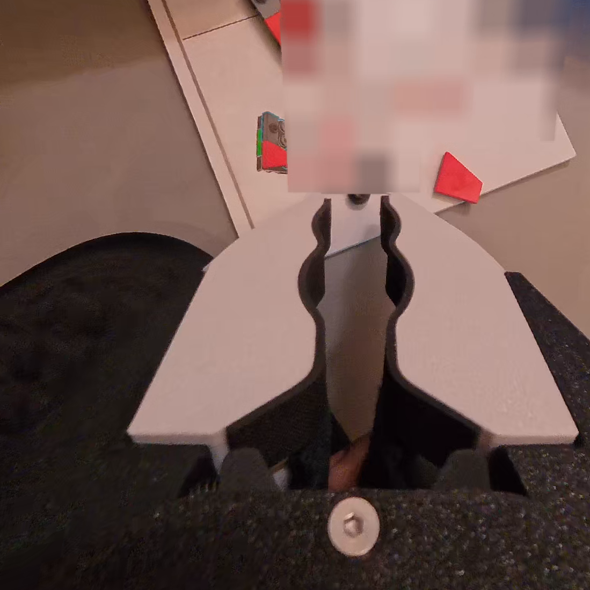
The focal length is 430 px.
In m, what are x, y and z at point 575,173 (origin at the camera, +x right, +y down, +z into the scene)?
(0.106, -0.046, 0.144)

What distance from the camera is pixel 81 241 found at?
16.5 cm

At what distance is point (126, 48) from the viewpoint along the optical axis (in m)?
0.157

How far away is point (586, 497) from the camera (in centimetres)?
5.6

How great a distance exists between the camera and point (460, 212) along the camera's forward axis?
0.150m

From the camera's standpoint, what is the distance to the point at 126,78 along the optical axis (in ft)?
0.519

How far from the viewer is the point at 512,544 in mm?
50

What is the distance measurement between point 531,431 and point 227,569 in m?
0.043

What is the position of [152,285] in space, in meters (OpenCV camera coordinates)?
(-0.043, -0.005, 0.146)

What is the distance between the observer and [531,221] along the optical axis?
0.147 metres

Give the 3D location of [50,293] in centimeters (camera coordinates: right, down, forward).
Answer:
(-7.5, -0.3, 15.1)

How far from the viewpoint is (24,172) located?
165 mm

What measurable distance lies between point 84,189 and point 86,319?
0.158 ft

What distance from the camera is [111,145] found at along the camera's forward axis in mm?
161
